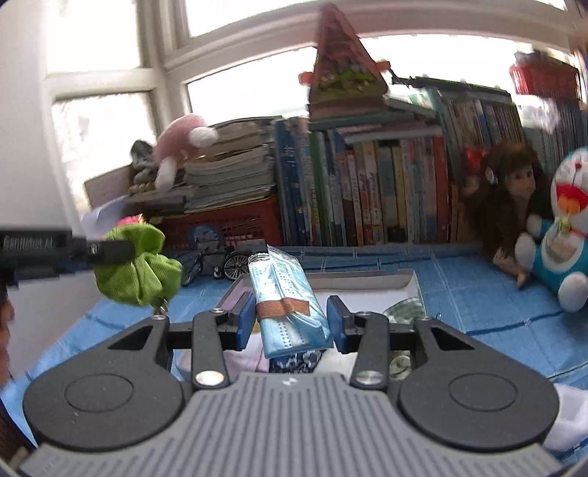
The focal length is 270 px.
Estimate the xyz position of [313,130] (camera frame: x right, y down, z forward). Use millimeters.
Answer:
(45, -209, 528)

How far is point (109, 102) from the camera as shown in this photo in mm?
576

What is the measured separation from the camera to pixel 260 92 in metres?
0.71

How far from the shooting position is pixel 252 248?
60.5cm

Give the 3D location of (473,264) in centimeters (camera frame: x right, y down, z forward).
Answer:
(33.7, 5.8, 42.6)

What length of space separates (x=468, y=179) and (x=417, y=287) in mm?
280

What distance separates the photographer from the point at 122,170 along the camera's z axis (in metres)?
0.63

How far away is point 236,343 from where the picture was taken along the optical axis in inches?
3.73

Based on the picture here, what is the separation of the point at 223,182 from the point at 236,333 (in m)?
0.50

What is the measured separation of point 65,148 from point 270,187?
1.652 feet

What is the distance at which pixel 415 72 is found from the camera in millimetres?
568

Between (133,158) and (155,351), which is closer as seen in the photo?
(155,351)

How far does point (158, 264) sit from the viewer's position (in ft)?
0.69

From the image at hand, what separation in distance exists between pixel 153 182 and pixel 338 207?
0.46 metres

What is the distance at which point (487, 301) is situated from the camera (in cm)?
33.2

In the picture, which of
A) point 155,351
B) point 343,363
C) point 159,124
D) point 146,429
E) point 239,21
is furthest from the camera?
point 159,124

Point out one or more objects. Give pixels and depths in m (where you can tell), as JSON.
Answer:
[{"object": "monkey doll", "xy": [511, 198], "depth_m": 0.371}, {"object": "red crate", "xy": [228, 224], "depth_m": 0.610}, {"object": "white tray", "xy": [368, 281], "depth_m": 0.429}, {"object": "blue cat plush", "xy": [562, 228]}]

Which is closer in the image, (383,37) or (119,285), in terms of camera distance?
(119,285)
